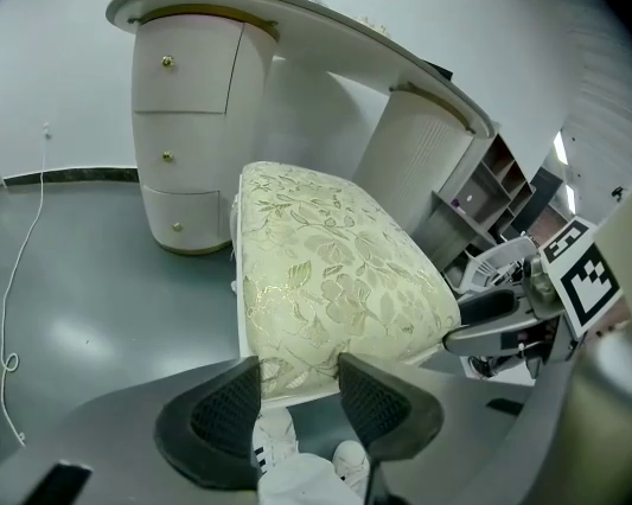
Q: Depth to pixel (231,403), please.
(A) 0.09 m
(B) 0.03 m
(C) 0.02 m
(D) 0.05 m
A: (D) 0.05 m
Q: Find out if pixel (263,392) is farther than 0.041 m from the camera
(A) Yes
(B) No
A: (A) Yes
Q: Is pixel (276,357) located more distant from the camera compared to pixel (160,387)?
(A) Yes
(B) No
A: (A) Yes
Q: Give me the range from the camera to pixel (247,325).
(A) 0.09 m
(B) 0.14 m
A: (A) 0.09 m
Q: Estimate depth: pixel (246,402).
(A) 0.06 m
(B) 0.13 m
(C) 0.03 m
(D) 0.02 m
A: (A) 0.06 m
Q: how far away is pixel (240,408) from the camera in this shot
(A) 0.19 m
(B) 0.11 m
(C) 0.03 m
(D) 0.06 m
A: (D) 0.06 m
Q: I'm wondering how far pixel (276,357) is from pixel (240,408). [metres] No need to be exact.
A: 0.03 m
